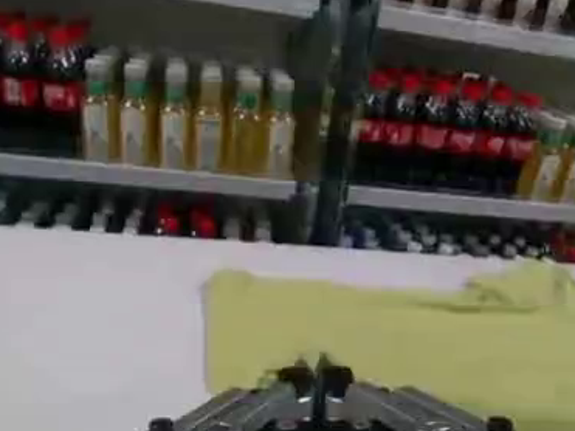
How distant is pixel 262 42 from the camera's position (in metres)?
1.29

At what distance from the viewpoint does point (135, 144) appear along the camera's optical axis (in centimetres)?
103.3

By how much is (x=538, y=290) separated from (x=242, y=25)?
981mm

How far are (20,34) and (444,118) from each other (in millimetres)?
862

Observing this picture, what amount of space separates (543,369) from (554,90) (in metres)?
1.29

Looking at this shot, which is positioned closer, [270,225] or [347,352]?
[347,352]

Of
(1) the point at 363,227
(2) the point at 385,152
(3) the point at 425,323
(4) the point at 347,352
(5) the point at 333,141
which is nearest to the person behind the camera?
(4) the point at 347,352

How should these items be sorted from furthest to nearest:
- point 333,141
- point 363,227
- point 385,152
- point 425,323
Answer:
point 363,227, point 385,152, point 333,141, point 425,323

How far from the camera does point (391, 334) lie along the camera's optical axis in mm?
429

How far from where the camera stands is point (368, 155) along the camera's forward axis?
3.709 feet

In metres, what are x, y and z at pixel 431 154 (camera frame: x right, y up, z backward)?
(0.320, 0.134, -1.150)

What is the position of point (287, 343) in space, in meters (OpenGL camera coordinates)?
(0.000, -0.099, -0.391)

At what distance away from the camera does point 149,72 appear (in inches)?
41.02

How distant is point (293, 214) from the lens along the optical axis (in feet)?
3.55

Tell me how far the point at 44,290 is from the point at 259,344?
0.19m

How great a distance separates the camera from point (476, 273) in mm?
568

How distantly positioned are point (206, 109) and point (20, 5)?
54.4 cm

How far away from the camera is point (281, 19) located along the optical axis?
1.26 m

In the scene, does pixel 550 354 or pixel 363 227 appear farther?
pixel 363 227

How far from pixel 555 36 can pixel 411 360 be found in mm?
979

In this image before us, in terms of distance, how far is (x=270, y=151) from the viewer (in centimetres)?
108.3

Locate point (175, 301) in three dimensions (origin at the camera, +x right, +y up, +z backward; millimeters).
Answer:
(-95, -73, -429)

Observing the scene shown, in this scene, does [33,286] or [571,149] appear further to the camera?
[571,149]
